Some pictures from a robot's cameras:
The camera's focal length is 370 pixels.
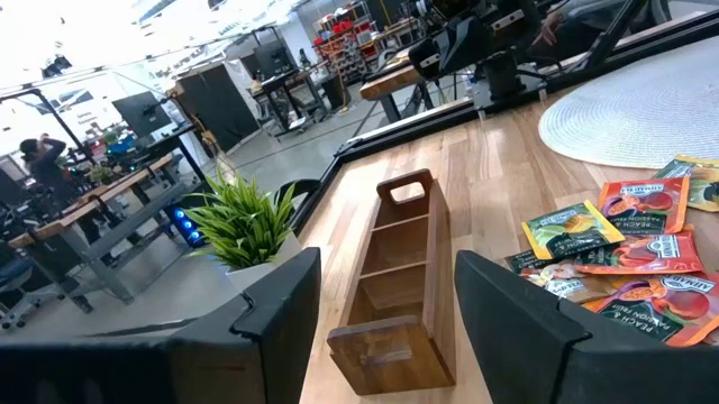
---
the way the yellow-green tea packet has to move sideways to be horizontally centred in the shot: left.
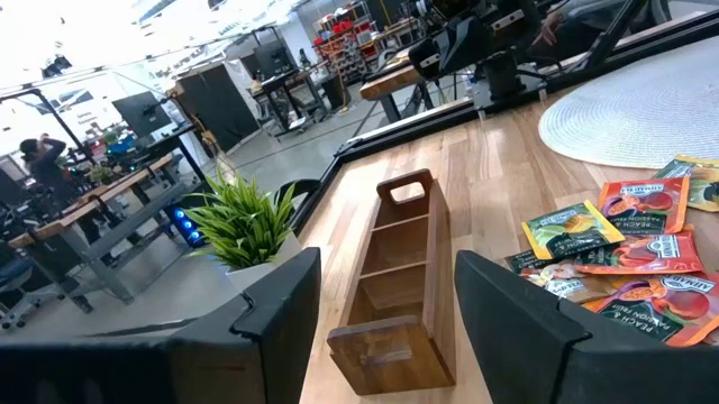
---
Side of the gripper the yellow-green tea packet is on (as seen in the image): right
